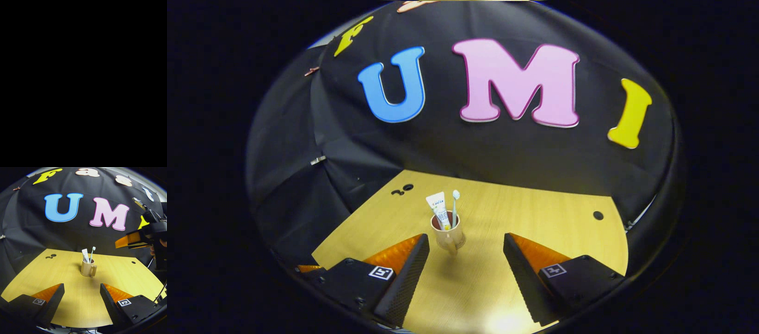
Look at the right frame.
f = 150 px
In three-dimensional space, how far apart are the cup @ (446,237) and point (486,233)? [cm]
Just about 14.7 cm.
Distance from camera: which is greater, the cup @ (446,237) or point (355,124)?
I think point (355,124).
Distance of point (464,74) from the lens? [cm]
Estimated at 32.1 cm.
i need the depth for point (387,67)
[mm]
It's about 354 mm away.
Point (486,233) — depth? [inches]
Approximately 16.6 in.
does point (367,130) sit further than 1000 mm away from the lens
nope
